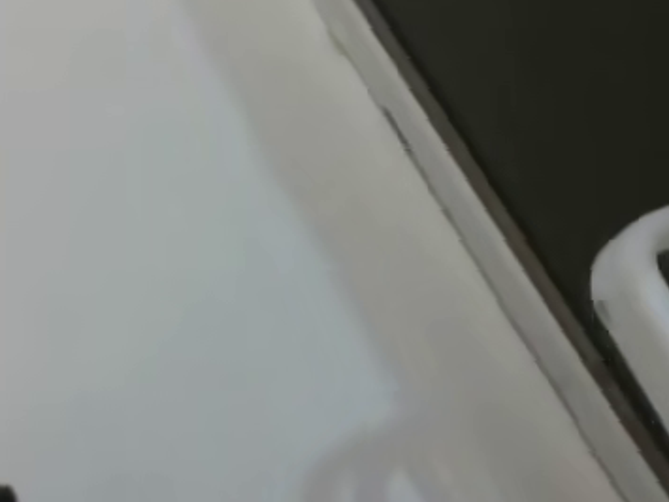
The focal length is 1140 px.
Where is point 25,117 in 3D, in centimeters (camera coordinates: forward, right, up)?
(22.4, -5.9, 2.6)

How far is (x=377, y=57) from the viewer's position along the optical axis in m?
0.25

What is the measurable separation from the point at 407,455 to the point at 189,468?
0.04m

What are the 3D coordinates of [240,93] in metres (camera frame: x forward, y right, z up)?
(0.243, -0.020, 0.033)

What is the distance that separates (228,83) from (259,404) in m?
0.07

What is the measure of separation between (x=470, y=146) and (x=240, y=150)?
0.05m

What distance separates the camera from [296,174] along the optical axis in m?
0.24

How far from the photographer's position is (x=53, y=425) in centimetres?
19.8

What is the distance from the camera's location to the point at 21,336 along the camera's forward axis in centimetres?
20.3

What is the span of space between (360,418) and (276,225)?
43 mm

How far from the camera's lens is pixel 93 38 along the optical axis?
0.779 ft

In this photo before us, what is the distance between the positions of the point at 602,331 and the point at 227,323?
0.07 m

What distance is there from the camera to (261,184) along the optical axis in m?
0.23

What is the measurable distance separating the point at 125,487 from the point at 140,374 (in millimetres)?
21

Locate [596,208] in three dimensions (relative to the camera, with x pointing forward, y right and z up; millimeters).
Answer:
(215, 49, 8)

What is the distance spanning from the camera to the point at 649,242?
0.557 ft

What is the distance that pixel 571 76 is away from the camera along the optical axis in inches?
8.21

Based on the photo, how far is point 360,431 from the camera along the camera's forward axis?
8.48 inches
